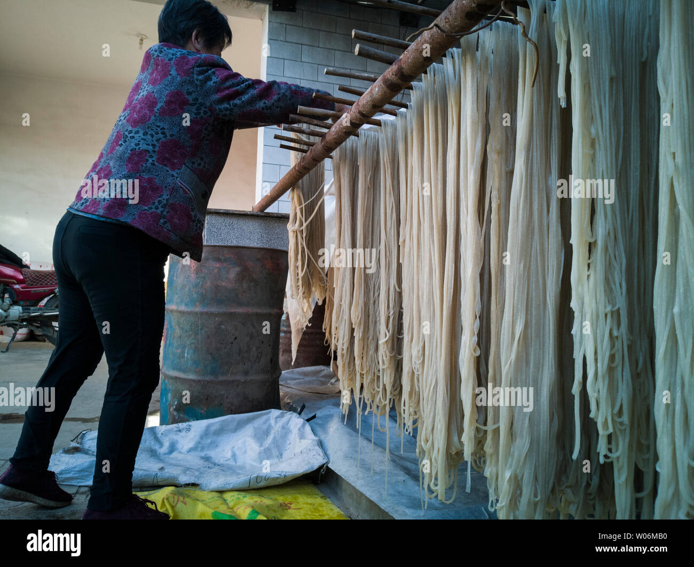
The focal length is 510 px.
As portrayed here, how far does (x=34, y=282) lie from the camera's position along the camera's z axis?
6.65 metres

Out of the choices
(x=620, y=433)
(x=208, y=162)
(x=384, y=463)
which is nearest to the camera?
(x=620, y=433)

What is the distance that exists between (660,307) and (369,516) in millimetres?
1255

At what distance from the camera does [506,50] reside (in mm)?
1245

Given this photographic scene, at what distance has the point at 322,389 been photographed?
11.6 ft

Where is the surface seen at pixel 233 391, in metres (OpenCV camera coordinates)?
(-0.61, 0.58, 2.75)

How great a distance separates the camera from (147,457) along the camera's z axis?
2244mm

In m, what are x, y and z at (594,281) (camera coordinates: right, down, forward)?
(0.48, 0.00, 0.98)

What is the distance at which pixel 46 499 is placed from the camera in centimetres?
172

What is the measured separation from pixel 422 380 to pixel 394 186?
0.80 metres

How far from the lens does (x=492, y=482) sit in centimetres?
121

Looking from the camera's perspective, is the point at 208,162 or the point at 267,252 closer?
the point at 208,162

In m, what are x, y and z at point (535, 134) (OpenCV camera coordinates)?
(0.41, -0.33, 1.12)

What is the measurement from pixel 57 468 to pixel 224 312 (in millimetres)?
1043

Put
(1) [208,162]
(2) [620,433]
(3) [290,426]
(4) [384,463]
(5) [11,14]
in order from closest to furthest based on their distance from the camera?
(2) [620,433], (1) [208,162], (4) [384,463], (3) [290,426], (5) [11,14]

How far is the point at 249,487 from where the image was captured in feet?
6.53

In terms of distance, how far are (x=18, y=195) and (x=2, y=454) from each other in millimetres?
6875

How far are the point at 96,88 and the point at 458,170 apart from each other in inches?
338

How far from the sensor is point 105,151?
1551 millimetres

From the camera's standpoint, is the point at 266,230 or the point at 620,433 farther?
the point at 266,230

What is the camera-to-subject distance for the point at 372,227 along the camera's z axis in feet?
6.86

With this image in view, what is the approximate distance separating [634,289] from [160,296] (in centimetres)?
125

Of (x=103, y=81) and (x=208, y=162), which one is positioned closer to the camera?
(x=208, y=162)
